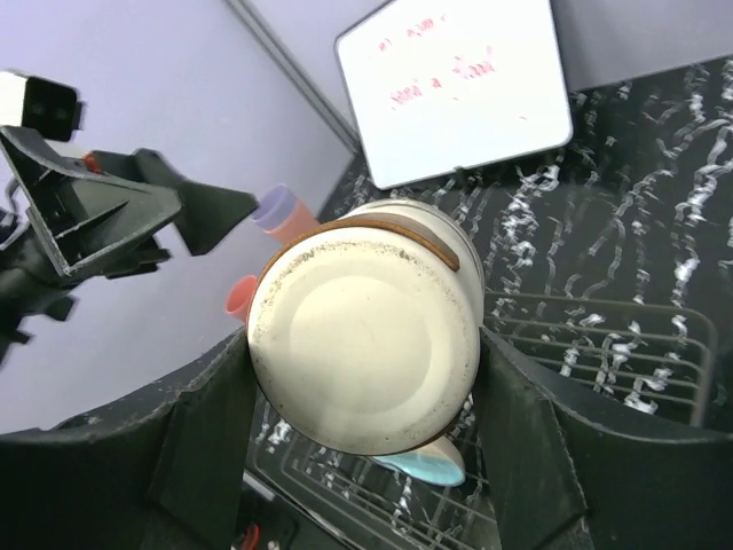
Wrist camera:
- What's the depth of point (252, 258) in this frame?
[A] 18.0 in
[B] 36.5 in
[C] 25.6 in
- [B] 36.5 in
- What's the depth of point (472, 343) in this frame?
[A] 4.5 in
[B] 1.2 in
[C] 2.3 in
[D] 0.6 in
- [A] 4.5 in
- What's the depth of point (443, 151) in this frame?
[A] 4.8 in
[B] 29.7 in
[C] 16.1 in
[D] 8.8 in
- [B] 29.7 in
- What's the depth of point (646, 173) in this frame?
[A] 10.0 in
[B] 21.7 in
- [B] 21.7 in
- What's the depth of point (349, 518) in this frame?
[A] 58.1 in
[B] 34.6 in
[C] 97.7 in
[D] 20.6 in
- [D] 20.6 in
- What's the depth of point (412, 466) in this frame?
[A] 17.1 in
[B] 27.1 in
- [A] 17.1 in
